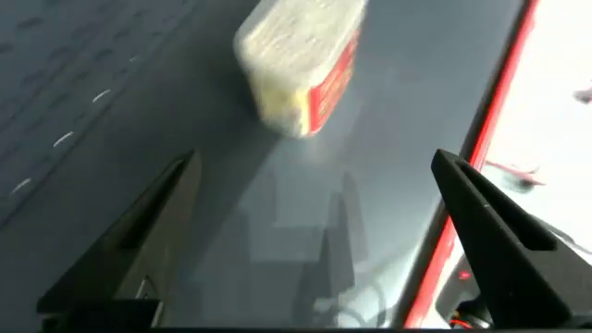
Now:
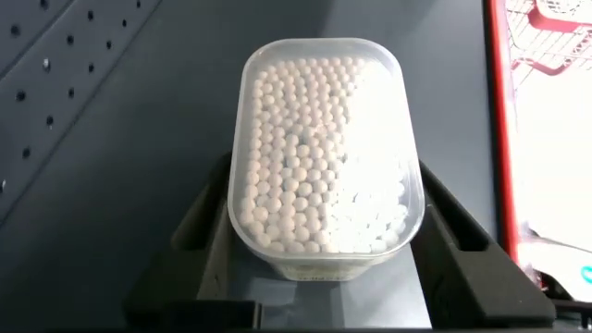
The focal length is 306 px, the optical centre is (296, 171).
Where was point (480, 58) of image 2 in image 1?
[505, 21]
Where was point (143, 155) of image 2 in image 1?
[221, 56]
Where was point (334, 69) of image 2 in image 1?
out of view
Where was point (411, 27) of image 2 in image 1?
out of view
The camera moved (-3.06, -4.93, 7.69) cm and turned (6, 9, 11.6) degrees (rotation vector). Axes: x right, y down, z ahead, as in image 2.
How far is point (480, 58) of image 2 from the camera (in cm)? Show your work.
Same point in image 1: (505, 21)
Lens distortion: small
With the camera's turn undone = (505, 21) rotated by (-6, -9, -11.6) degrees = (407, 39)
Disparity in x = 407 - 480 = -73 px
Pixels from centre = 407 - 296 = 111 px
Depth = (focal length * move right - pixels from centre * move ahead) / disparity = (306 * (-3.06) - 111 * 7.69) / (-73) = (-936.36 - 853.59) / (-73) = -1789.95 / (-73) = 24.5 cm
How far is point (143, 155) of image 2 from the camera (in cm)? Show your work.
Same point in image 1: (221, 56)
Lens distortion: small
With the camera's turn undone = (221, 56) rotated by (-6, -9, -11.6) degrees = (152, 108)
Disparity in y = 108 - 155 = -47 px
Pixels from centre = 108 - 171 = -63 px
Depth = (focal length * move down - pixels from centre * move ahead) / disparity = (306 * (-4.93) - (-63) * 7.69) / (-47) = (-1508.58 - (-484.47)) / (-47) = -1024.11 / (-47) = 21.8 cm
